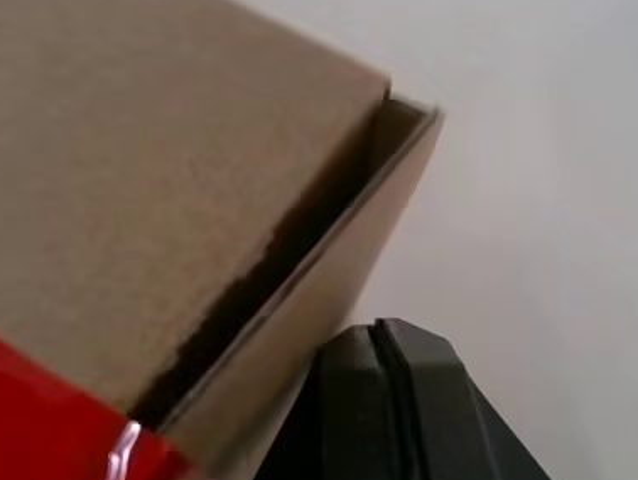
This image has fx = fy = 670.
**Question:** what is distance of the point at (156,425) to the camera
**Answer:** Approximately 5.8 centimeters.

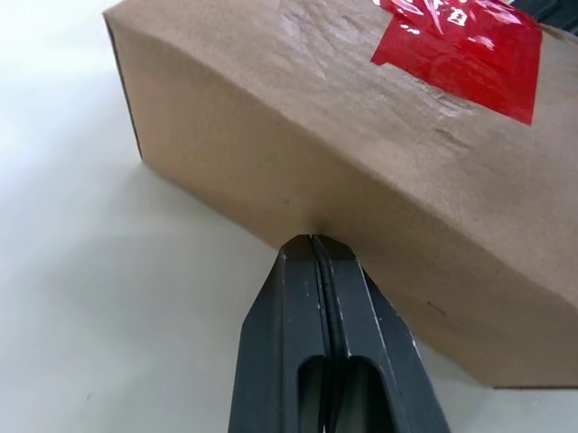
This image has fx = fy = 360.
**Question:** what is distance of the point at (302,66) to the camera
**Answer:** Approximately 8.4 centimeters.

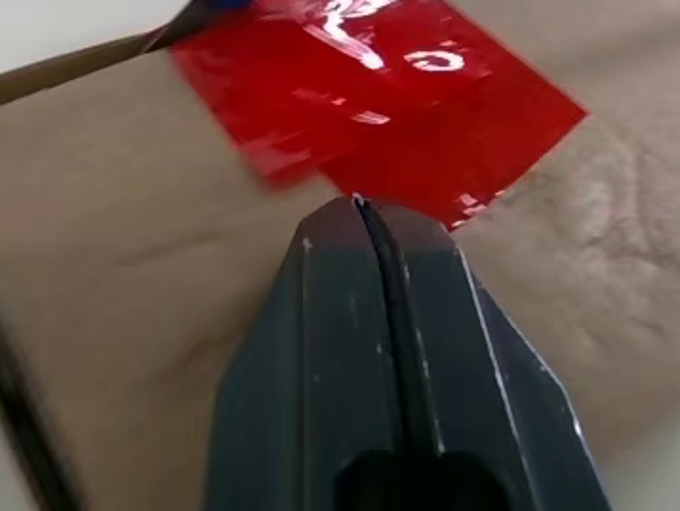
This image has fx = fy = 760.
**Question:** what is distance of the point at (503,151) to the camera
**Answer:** Approximately 11.8 centimeters.

